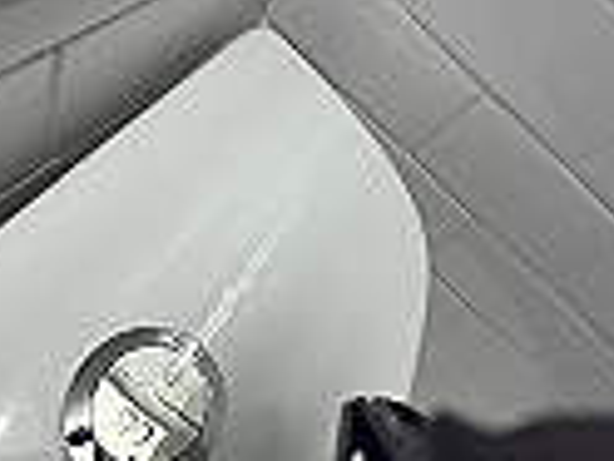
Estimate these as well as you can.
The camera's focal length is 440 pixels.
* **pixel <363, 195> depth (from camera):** 27.6 cm
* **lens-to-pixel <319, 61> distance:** 37.3 cm
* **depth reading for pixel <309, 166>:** 26.6 cm
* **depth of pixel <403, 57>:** 33.6 cm
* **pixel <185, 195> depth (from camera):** 21.9 cm
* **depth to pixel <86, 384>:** 16.5 cm
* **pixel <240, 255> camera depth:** 21.9 cm
